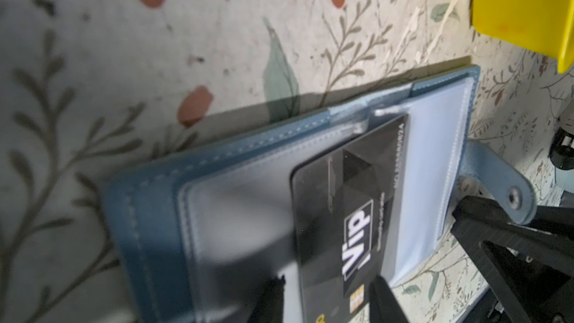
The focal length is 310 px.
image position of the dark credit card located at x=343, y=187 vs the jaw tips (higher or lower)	higher
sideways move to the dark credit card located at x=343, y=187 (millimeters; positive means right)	7
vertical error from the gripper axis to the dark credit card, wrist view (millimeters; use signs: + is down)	-24
